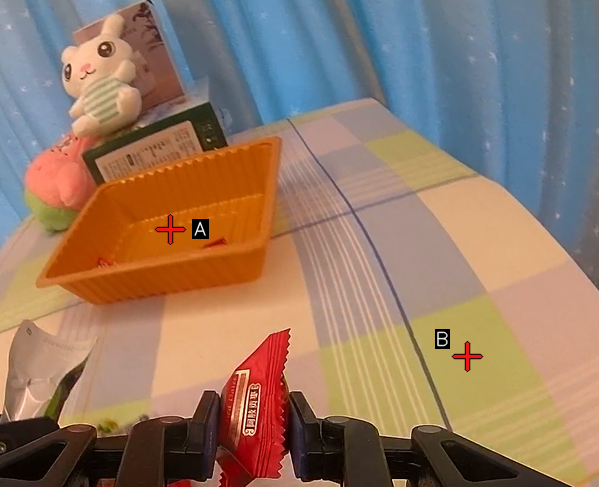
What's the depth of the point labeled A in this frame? About 529 millimetres.
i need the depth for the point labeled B About 278 millimetres.
